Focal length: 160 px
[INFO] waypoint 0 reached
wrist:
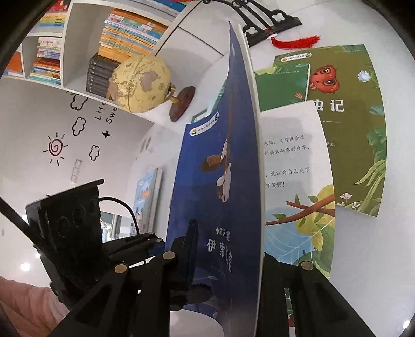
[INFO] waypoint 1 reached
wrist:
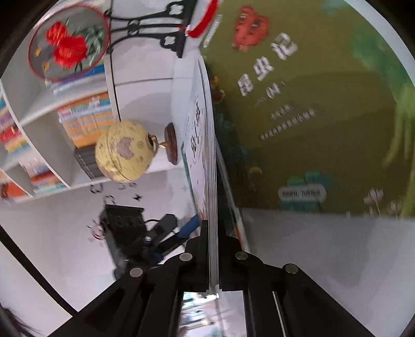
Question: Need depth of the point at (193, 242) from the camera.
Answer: Looks like 96 mm.

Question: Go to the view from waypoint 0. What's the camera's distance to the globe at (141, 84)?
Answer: I'd say 320 mm.

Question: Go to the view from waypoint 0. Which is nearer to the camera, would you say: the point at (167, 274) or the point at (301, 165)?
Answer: The point at (167, 274), by the look of it.

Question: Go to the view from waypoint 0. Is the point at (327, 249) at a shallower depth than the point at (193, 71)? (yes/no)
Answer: yes

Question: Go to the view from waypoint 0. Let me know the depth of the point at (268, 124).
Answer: Depth: 162 mm.

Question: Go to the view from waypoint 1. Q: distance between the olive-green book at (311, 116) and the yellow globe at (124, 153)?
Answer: About 409 mm apart.

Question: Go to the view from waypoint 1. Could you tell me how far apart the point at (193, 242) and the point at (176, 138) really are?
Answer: Best guess: 383 mm.

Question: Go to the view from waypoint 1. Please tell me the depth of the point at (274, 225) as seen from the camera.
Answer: About 115 mm.

